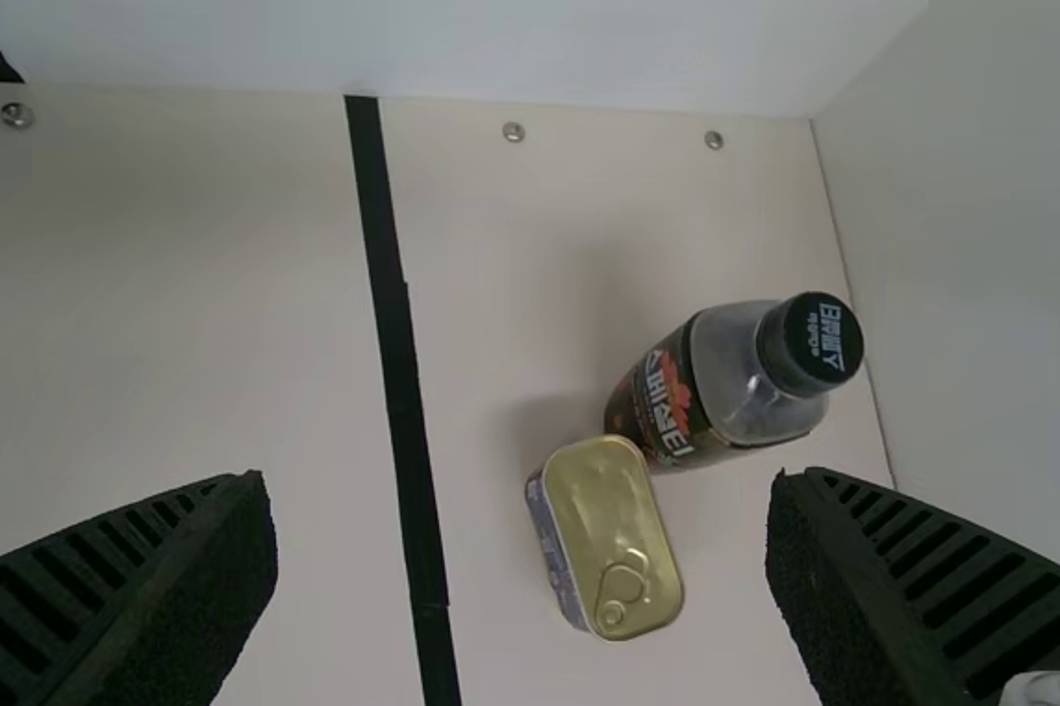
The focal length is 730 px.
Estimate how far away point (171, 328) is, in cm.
36.2
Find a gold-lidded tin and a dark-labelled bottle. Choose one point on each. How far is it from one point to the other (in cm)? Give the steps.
Gold-lidded tin: at (619, 529), depth ~ 36.5 cm
Dark-labelled bottle: at (731, 382), depth ~ 30.5 cm
Gap across the image ~ 8.1 cm
Depth gap = 36.5 - 30.5 = 6.0 cm
Total distance = sqrt(gap across the image**2 + depth gap**2) = sqrt(8.1**2 + 6.0**2) = 10.1 cm
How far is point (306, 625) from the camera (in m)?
0.354
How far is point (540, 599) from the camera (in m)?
0.393
